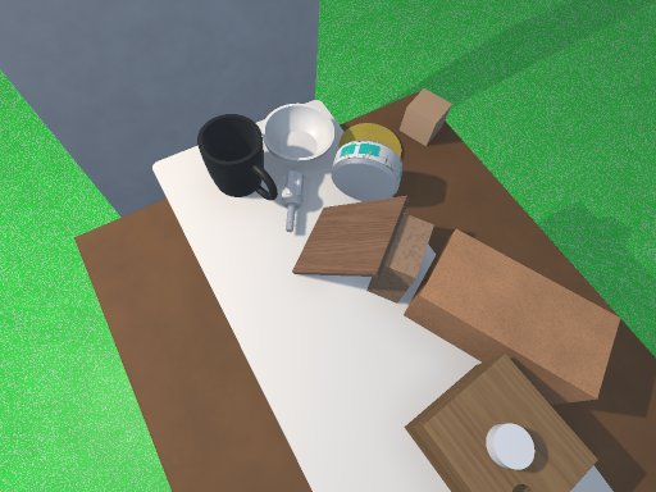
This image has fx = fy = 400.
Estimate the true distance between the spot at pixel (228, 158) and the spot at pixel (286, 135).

Approx. 8.8 centimeters.

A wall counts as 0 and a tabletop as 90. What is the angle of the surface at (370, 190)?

Approx. 0°.

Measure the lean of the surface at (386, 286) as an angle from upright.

Approx. 0°.

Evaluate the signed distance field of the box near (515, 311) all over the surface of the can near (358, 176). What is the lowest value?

Approx. 8.6 centimeters.

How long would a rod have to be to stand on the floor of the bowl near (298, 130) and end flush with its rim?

Approx. 3.0 centimeters.

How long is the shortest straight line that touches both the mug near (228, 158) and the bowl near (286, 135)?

Approx. 1.0 centimeters.

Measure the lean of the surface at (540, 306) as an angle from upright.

Approx. 90°.

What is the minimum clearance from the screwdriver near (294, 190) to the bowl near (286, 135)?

Approx. 0.8 centimeters.

